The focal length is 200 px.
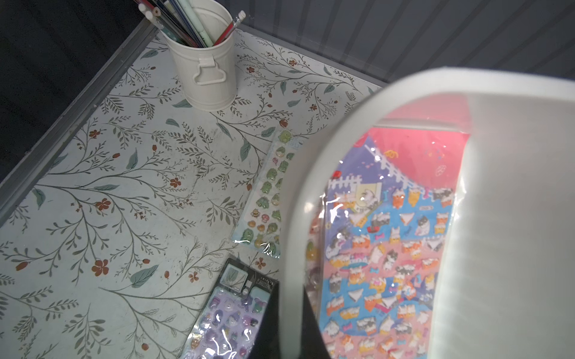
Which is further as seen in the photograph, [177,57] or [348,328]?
[177,57]

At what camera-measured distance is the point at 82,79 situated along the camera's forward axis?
35.8 cm

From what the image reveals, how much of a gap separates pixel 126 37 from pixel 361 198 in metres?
0.559

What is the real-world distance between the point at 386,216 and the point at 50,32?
1.636 ft

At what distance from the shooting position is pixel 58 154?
28.2cm

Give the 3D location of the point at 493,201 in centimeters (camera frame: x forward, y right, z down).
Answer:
(11.9, 12.2, 1.2)

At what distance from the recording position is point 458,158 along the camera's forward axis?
0.385 feet

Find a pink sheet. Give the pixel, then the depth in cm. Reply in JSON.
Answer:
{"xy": [429, 140], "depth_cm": 11.0}

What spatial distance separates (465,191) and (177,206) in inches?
12.34

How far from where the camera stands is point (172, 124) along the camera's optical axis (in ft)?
1.074

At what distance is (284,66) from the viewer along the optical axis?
417mm

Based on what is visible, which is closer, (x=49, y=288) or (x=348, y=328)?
(x=348, y=328)

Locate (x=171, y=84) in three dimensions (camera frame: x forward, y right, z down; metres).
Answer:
(0.352, -0.201, -0.154)

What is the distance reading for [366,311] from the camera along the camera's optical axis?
125mm

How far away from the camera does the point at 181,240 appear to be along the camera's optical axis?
0.273 m

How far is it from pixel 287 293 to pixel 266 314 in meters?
0.016

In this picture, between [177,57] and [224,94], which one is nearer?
[177,57]

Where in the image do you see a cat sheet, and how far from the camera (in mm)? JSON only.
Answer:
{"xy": [389, 248], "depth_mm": 121}

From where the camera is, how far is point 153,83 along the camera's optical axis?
345 mm
